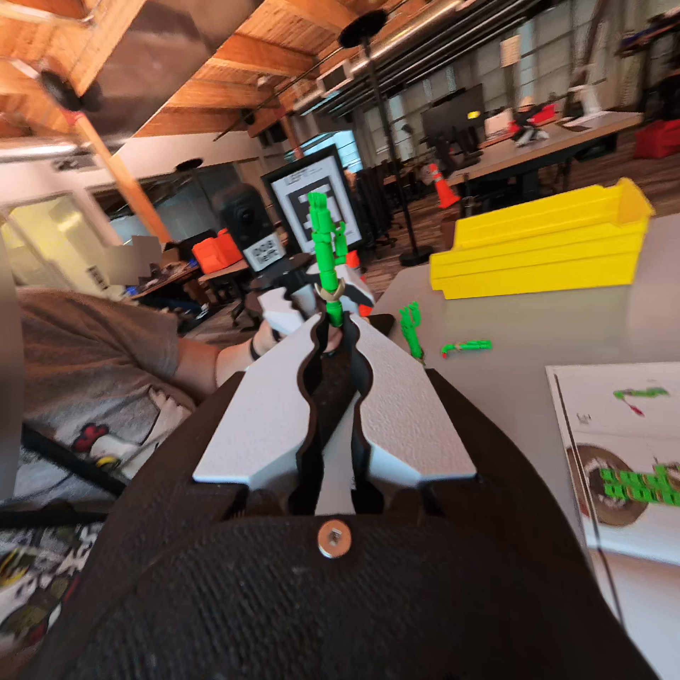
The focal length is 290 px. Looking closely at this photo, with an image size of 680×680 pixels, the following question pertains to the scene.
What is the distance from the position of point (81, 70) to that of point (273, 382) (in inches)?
205.10

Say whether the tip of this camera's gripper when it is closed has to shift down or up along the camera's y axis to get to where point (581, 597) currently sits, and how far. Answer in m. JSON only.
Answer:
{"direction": "down", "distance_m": 0.055}

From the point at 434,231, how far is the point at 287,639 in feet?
14.052

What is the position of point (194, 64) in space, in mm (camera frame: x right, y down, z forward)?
(-1466, -2787, 2884)

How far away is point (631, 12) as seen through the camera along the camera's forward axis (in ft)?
14.122

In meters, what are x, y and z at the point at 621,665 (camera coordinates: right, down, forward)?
(0.040, 0.046, 0.040)

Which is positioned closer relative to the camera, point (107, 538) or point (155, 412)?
point (107, 538)

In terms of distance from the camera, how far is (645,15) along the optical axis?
4253 mm

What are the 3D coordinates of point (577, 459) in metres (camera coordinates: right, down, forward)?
(0.202, 0.102, 0.243)

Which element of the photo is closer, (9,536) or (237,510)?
(237,510)

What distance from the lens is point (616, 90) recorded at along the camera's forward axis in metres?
4.420

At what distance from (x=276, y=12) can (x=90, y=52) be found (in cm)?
268.2

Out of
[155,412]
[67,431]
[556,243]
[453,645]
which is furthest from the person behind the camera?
[556,243]

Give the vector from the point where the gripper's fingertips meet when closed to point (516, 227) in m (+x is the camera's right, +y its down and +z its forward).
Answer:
(0.374, -0.225, 0.449)

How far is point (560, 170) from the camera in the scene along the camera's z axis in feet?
10.215

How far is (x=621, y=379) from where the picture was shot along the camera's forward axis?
29.3cm

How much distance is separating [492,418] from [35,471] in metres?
0.449

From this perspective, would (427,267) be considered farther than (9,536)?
Yes

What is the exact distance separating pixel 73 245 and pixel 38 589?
19.197 feet

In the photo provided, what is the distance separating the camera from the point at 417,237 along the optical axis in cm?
389.9

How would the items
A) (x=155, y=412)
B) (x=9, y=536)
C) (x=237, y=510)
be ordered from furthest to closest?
1. (x=155, y=412)
2. (x=9, y=536)
3. (x=237, y=510)

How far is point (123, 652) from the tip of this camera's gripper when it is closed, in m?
0.130

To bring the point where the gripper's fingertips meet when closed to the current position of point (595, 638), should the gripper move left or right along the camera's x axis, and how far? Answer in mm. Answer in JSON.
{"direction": "right", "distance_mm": 39}

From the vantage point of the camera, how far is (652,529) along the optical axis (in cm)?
18.8

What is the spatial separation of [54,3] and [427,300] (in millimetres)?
4614

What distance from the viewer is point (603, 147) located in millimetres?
1348

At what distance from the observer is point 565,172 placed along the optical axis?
2.349 meters
